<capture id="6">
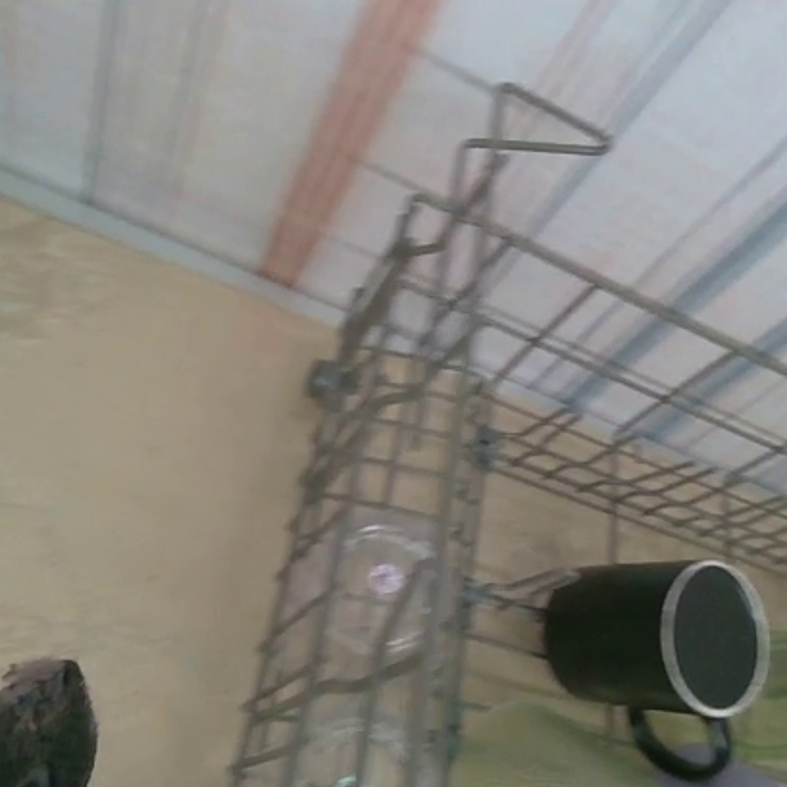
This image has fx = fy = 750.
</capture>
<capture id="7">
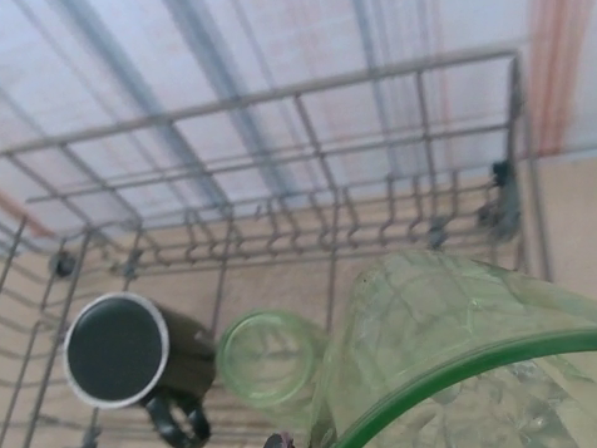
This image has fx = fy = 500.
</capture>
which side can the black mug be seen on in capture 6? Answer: right
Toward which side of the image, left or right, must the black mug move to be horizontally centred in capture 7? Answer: right
